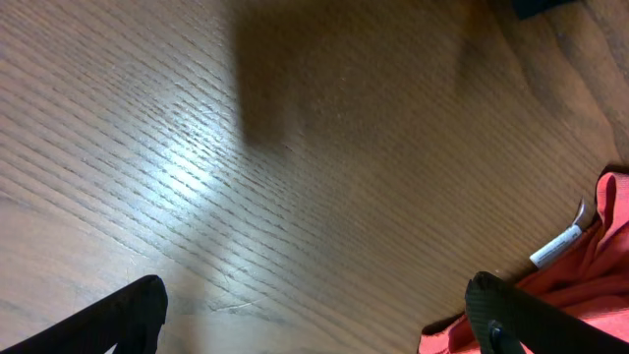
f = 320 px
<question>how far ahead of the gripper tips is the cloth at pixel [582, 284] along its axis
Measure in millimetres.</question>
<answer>The cloth at pixel [582, 284]: 69 mm.</answer>
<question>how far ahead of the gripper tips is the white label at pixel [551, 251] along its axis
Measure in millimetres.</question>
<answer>The white label at pixel [551, 251]: 81 mm.</answer>
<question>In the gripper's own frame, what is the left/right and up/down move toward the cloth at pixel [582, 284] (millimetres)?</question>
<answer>To line the gripper up with the cloth at pixel [582, 284] in its own frame, it should move 157 mm to the right and 66 mm down.</answer>
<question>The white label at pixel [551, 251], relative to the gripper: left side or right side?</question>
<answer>right</answer>
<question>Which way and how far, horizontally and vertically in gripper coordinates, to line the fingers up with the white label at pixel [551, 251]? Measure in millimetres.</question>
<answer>It's 143 mm to the right and 52 mm down.</answer>
